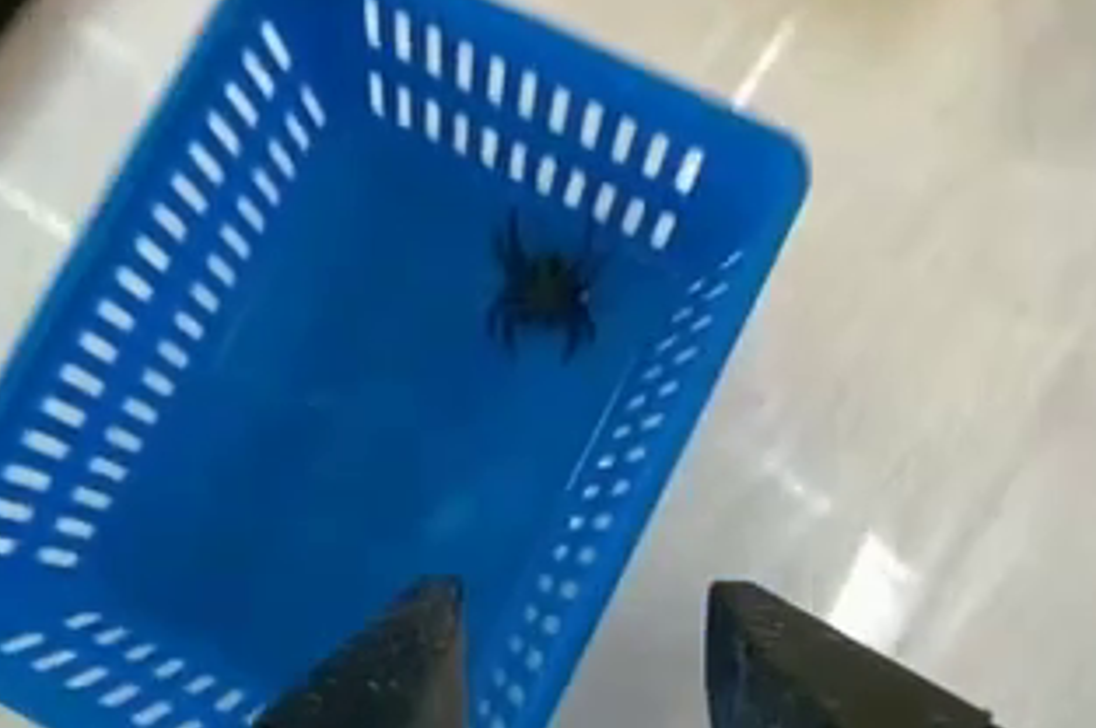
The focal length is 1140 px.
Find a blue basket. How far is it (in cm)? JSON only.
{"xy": [355, 421], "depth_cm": 25.5}
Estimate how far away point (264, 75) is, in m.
0.231
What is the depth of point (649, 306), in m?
0.255
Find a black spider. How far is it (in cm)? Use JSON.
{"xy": [548, 288], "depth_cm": 25.5}
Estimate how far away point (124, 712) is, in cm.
20.2
